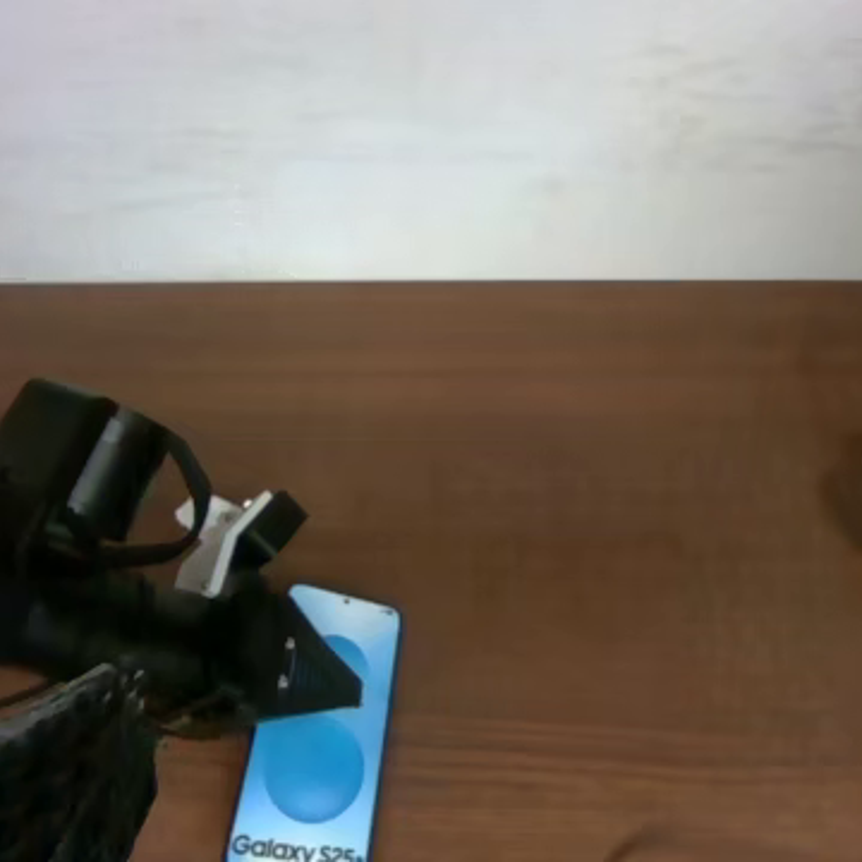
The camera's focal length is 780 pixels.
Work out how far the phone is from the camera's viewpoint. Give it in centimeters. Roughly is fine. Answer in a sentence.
The estimated depth of the phone from the camera is 41 cm.

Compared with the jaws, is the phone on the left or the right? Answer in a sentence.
Relative to my fingers, the phone is on my left.

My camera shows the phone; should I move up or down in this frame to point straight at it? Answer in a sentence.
To face the phone head-on, the arm should shift in its camera frame down.

